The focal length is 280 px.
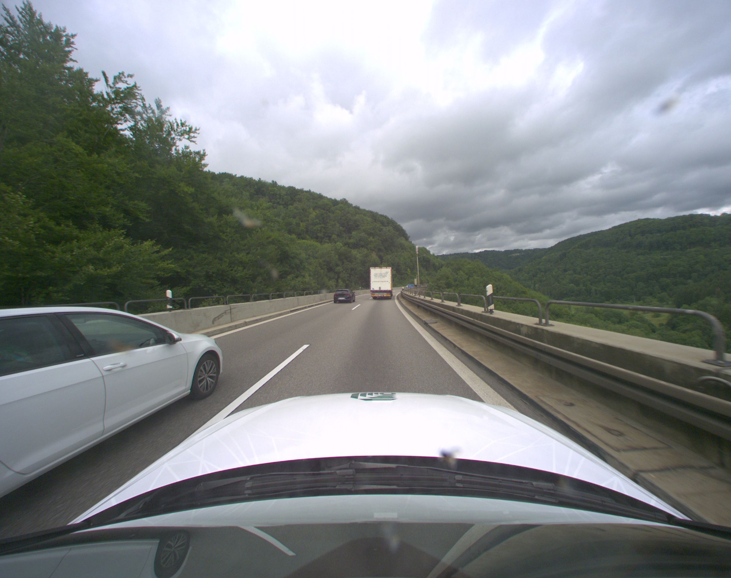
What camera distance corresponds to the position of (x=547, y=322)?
4.54m

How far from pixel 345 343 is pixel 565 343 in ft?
16.7

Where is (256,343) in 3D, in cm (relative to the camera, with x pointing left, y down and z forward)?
(297, 148, 759)

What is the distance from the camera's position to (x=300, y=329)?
1025 centimetres

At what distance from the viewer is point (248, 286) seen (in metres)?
19.8

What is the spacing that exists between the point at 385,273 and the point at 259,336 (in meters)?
24.3

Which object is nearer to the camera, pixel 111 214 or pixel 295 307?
pixel 111 214

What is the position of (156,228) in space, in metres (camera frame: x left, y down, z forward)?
(12.79, -3.64, 17.09)

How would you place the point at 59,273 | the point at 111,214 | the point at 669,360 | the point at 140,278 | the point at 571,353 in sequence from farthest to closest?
the point at 140,278 → the point at 111,214 → the point at 59,273 → the point at 571,353 → the point at 669,360

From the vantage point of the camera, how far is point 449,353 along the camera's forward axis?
6.28 metres

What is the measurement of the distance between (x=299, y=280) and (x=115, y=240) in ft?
66.4

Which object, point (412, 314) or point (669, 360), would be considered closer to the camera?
point (669, 360)

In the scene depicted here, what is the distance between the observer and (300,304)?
71.9ft

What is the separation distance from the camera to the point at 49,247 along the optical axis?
8260mm

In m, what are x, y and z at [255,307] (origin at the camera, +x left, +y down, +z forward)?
(5.63, 0.94, 14.29)

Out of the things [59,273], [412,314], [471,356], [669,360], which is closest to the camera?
[669,360]

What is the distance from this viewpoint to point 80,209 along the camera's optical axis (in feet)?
34.5

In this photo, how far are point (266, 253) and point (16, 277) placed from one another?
14555mm

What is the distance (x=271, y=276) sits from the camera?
22.4 metres

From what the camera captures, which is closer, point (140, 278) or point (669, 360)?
point (669, 360)

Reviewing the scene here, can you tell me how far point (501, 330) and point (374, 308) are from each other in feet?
48.7

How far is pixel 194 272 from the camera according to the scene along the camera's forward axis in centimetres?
1657

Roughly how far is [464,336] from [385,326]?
3862 mm
